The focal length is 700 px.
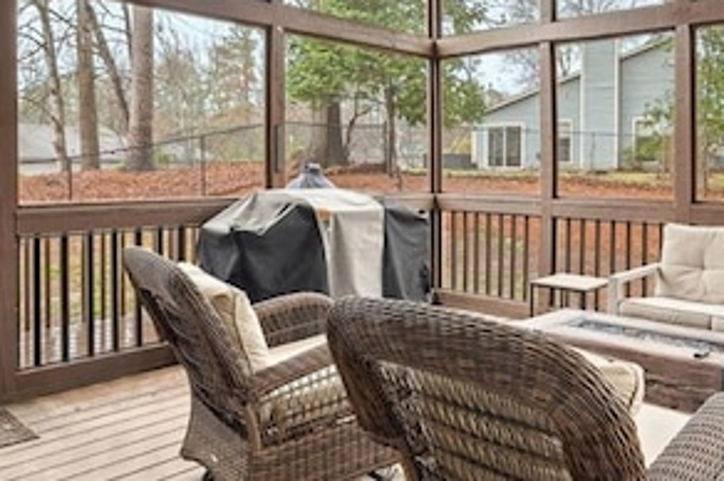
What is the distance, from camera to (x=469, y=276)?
6326mm

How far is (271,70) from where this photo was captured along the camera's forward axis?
531 centimetres

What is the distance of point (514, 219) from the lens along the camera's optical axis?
5965 millimetres

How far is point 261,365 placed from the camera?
8.80 feet

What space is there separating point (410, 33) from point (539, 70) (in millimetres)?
1251

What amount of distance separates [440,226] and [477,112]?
3.65 feet

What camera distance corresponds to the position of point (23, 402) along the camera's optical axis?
14.7 ft

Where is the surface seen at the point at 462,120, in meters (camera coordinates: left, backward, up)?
(-0.94, -6.23, 1.10)

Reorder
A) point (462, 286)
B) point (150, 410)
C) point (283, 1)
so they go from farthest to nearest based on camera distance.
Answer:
point (462, 286) → point (283, 1) → point (150, 410)

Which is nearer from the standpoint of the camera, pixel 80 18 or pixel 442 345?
pixel 442 345

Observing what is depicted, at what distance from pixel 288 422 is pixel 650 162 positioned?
3.60 metres

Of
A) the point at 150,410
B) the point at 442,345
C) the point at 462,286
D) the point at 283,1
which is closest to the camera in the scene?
the point at 442,345

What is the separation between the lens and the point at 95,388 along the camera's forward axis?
4698 millimetres

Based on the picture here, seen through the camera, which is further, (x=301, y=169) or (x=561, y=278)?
(x=301, y=169)

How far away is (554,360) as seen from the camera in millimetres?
1298

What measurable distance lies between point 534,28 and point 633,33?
0.87m

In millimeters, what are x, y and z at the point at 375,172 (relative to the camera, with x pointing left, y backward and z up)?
(-164, -6151, 607)

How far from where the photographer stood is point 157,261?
270cm

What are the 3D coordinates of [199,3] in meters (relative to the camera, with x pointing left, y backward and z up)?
(1.04, -4.91, 1.61)

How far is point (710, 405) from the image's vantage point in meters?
1.87

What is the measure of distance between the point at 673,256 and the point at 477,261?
2118 mm

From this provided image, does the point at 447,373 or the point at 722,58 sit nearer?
the point at 447,373

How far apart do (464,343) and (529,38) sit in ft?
15.3
